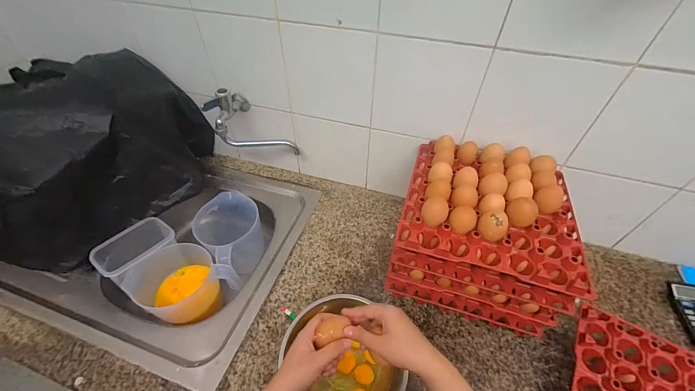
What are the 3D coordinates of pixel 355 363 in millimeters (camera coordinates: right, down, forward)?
(15, 294, 510)

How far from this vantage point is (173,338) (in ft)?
1.845

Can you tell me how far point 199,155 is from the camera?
877 millimetres

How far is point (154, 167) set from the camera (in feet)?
2.320

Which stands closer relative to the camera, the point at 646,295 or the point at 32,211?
the point at 32,211

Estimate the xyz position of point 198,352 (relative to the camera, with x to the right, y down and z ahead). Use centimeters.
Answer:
(-27.4, 28.7, 53.5)

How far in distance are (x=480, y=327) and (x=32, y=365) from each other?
0.809 m

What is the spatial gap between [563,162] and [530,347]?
0.363 meters

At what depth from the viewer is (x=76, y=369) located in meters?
0.507

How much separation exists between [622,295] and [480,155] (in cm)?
41.8

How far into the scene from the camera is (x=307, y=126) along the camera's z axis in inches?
29.21

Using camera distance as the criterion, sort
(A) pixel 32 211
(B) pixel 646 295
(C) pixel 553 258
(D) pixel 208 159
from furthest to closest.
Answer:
(D) pixel 208 159
(B) pixel 646 295
(A) pixel 32 211
(C) pixel 553 258

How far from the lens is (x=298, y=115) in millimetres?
724

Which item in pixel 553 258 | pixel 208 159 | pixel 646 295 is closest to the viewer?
pixel 553 258

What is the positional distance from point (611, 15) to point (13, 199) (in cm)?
100.6

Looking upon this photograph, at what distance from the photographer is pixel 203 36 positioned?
661mm

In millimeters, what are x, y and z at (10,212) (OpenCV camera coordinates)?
(-578, 28, 501)

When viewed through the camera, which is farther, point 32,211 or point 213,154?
point 213,154

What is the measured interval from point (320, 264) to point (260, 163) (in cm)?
40.1

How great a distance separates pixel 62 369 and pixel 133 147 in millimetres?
435

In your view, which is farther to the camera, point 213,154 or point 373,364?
point 213,154

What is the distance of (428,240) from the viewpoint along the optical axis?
501 mm

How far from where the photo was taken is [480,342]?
548 mm
